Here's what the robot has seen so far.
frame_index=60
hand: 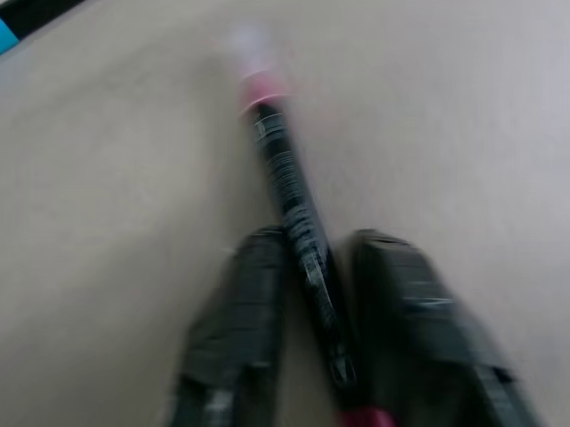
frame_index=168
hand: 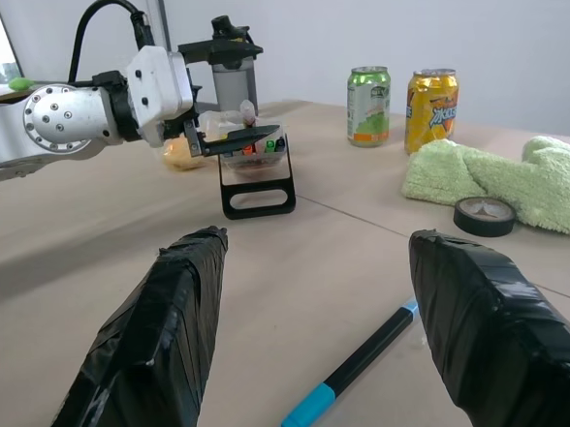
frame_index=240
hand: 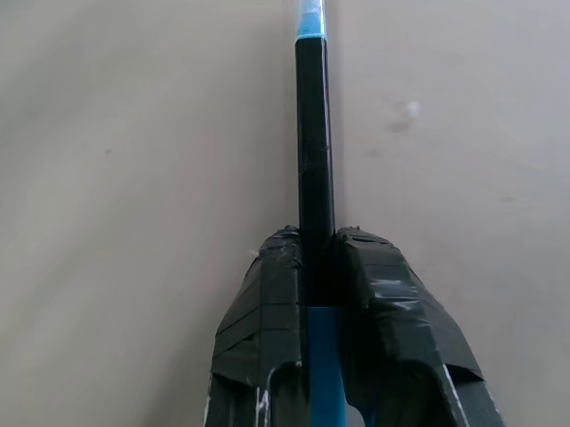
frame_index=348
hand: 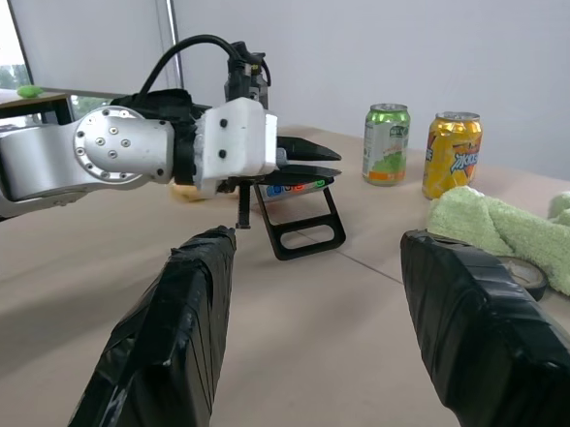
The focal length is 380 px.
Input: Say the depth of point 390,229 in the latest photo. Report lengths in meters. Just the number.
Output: 0.422
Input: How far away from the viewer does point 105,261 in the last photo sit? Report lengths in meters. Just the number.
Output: 0.381
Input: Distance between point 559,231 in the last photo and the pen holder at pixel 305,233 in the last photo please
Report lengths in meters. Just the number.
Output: 0.223
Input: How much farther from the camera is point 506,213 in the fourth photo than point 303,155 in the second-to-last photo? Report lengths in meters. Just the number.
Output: 0.246
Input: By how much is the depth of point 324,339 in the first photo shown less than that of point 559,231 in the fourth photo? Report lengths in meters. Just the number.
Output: 0.228
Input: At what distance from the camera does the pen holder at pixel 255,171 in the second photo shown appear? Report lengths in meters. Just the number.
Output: 0.400
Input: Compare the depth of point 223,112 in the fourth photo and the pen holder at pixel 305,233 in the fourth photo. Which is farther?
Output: pen holder at pixel 305,233 in the fourth photo
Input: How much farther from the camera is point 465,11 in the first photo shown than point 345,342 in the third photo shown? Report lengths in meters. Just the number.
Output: 0.051
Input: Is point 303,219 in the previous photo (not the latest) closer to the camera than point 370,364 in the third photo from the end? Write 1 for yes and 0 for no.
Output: 1
